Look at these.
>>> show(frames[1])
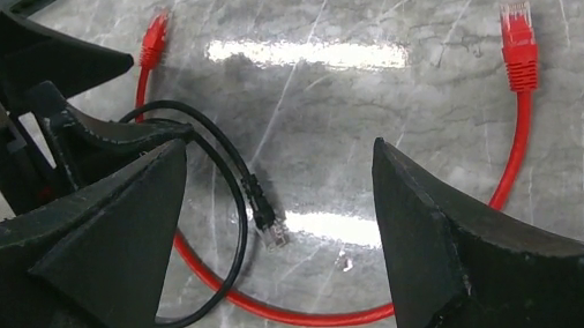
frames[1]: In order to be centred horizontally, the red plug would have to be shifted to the left.
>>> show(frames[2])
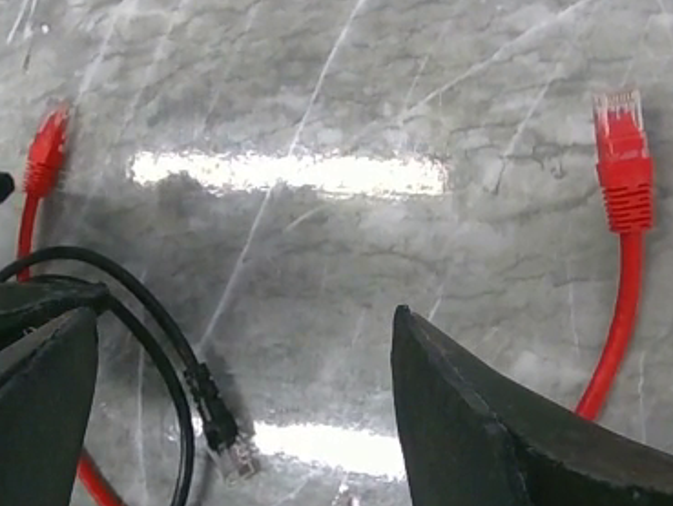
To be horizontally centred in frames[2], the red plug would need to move left.
